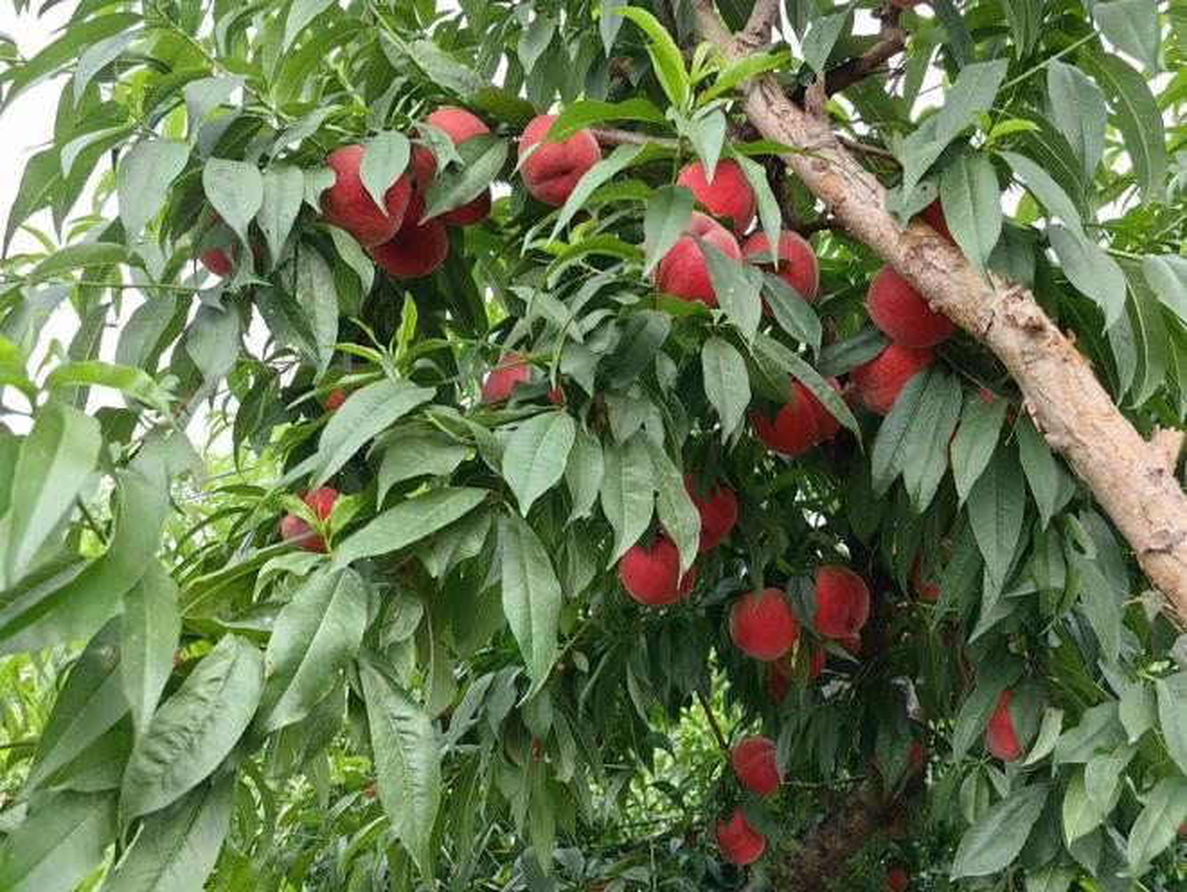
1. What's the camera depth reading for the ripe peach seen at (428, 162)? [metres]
1.40
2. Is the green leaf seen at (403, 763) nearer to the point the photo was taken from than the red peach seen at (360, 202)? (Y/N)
Y
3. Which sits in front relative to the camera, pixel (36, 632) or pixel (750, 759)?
pixel (36, 632)
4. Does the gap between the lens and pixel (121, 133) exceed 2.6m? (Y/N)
N
